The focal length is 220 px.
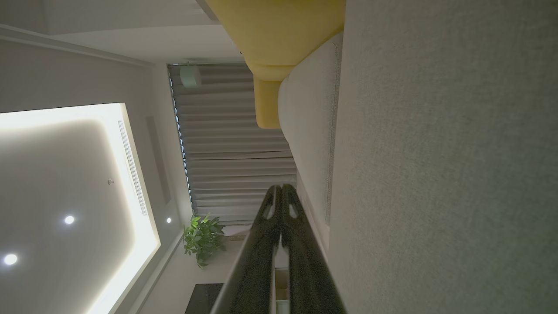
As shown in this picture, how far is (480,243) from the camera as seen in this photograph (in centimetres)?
11.7

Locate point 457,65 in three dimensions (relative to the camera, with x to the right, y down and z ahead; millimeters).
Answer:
(108, -67, 126)

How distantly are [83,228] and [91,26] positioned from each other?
190.2 centimetres

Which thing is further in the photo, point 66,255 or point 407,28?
point 66,255

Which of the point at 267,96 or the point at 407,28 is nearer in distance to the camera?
the point at 407,28

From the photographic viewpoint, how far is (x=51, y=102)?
1.79 meters

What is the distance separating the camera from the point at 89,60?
2.16m

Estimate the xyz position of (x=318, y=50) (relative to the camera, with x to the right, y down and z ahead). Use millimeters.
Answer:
(117, -376, 645)

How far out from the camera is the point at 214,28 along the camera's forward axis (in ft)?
5.33

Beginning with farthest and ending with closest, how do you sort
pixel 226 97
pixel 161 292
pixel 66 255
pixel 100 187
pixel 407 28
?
1. pixel 226 97
2. pixel 161 292
3. pixel 100 187
4. pixel 66 255
5. pixel 407 28

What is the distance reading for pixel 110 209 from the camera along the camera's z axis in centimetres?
257.0

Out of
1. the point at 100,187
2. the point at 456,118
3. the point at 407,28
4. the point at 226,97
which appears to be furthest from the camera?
the point at 226,97

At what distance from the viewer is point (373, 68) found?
22.7 centimetres

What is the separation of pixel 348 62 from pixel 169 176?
4.18m

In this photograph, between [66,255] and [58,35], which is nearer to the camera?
[58,35]

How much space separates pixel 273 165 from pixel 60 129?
9.243ft

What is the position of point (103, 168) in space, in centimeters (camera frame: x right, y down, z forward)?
(-204.2, -6.6, 244.5)

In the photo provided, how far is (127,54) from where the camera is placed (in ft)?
8.03

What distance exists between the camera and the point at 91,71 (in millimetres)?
2206

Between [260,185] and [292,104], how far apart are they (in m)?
3.04

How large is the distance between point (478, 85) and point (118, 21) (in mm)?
2170

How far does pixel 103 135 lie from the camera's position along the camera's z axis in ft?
7.97

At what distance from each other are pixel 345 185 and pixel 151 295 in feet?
11.56
